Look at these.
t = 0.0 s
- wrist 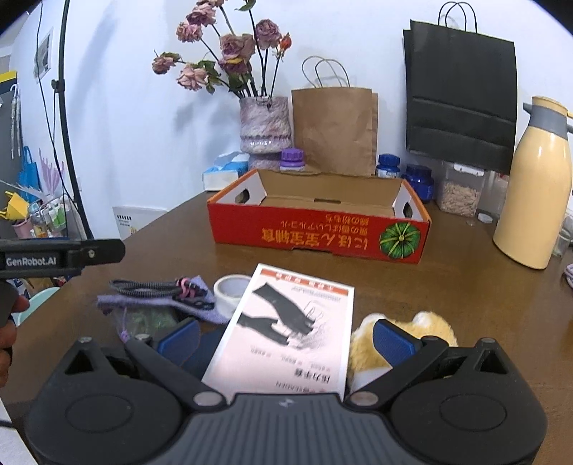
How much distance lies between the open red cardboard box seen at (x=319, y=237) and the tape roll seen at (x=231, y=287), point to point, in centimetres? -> roughly 14.7 centimetres
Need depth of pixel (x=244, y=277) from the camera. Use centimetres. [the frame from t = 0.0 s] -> roughly 29.5 centimetres
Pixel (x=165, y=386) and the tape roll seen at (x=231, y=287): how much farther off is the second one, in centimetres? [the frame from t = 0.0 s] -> roughly 23.4 centimetres
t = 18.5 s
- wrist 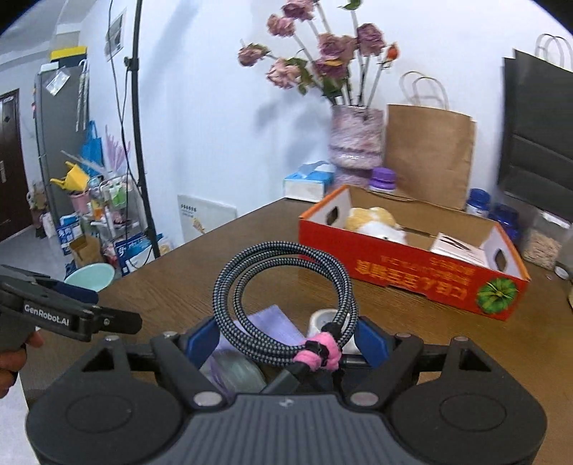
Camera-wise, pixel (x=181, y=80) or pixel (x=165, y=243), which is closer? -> pixel (x=181, y=80)
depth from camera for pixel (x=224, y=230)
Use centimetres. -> roughly 49.7 centimetres
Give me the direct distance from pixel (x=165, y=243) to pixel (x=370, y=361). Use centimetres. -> roughly 150.3 centimetres
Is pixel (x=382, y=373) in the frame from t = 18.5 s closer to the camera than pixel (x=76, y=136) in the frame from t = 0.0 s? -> yes
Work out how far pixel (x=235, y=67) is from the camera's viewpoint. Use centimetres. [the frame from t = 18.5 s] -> roughly 74.5 centimetres
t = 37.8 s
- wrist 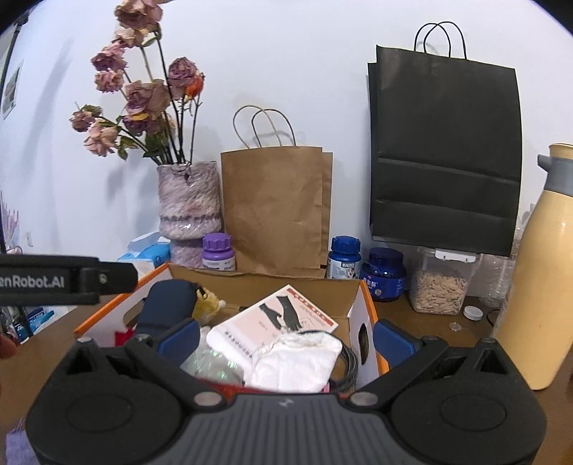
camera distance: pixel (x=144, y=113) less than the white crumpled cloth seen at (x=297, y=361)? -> no
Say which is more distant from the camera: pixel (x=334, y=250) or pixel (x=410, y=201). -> pixel (x=334, y=250)
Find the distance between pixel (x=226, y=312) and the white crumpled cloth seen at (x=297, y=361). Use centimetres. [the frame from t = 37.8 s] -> roughly 20.2 centimetres
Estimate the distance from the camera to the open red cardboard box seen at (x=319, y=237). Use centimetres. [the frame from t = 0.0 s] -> roughly 37.1 centimetres
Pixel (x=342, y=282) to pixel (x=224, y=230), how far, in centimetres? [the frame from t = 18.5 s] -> roughly 38.3 centimetres
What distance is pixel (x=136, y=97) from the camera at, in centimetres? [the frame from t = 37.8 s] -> roughly 31.2 centimetres
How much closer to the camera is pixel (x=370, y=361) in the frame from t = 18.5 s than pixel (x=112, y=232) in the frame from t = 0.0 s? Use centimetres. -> 113.6 centimetres
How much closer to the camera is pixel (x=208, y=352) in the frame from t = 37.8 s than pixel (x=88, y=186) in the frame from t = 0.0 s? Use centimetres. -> 88.6 centimetres
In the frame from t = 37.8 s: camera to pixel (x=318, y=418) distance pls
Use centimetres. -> roughly 4.9 centimetres
